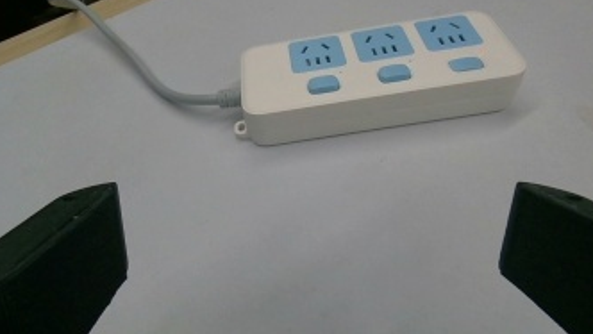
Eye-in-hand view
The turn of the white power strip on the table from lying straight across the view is 5 degrees.
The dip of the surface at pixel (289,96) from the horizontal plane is 1 degree.
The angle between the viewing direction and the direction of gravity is 40 degrees.
